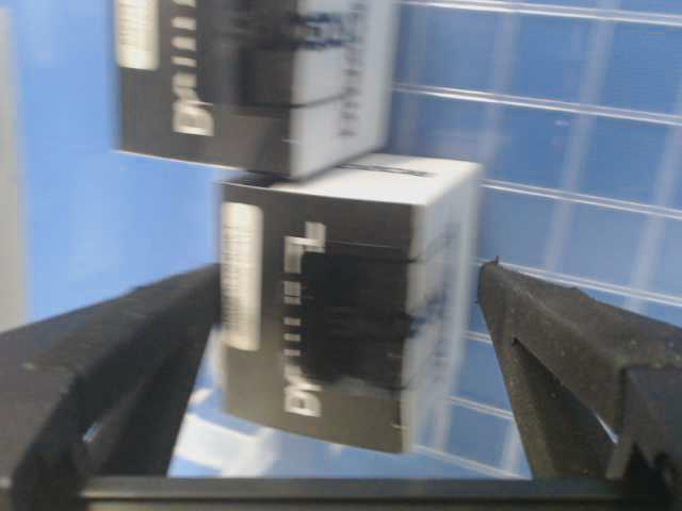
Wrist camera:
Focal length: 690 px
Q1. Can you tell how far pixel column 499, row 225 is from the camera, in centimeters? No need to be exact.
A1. 18

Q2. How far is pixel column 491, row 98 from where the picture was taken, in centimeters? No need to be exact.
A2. 17

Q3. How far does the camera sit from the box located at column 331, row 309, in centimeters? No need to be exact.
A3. 14

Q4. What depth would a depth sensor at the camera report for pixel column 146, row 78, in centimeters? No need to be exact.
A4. 15

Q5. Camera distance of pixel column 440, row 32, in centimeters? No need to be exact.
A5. 17

